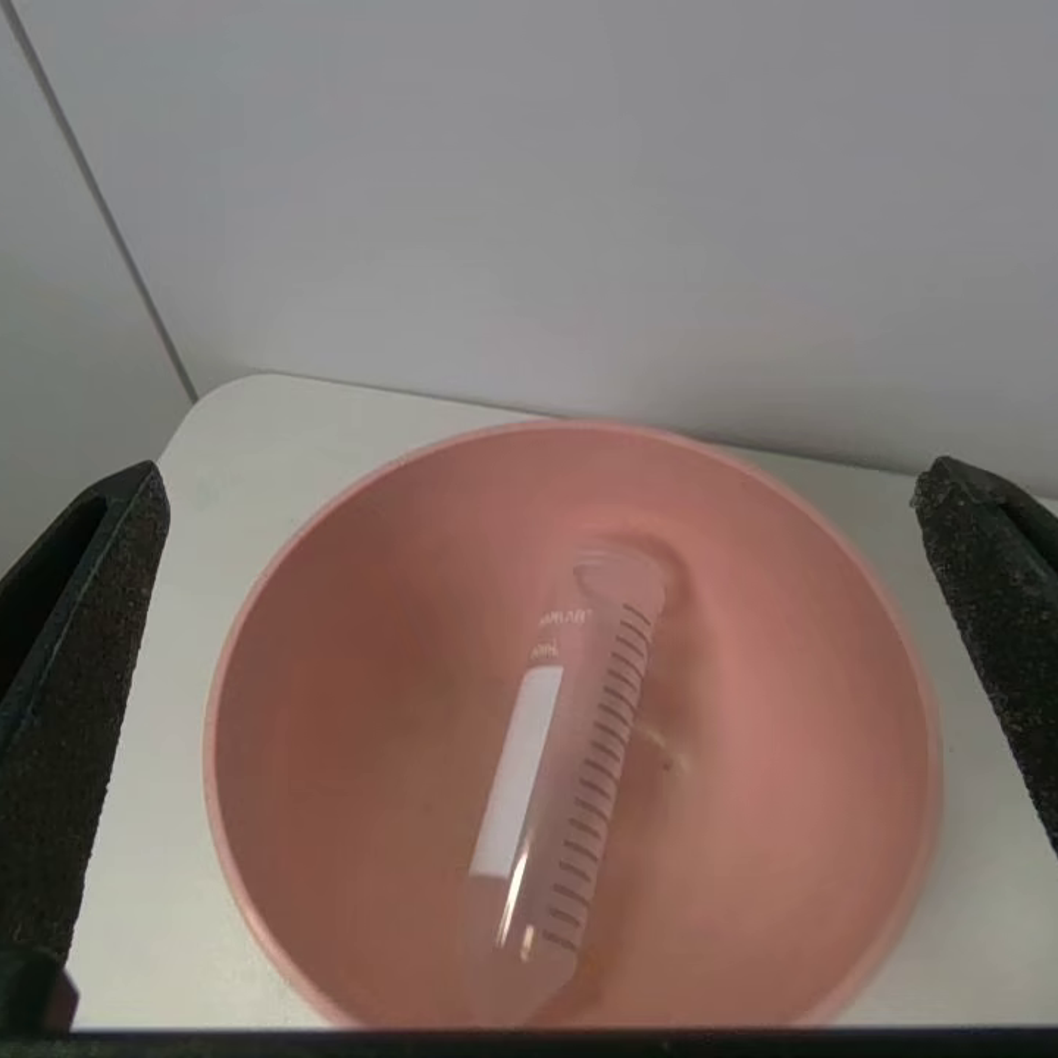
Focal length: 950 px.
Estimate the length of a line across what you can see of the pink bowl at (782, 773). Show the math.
Actual size ≈ 14.9 cm
Opposite edges: (207, 725), (934, 722)
Size in pixels = √((934 - 207)² + (725 - 722)²) = 727 px
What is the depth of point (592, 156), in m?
0.253
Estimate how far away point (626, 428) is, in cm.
24.4
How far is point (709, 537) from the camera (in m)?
0.246
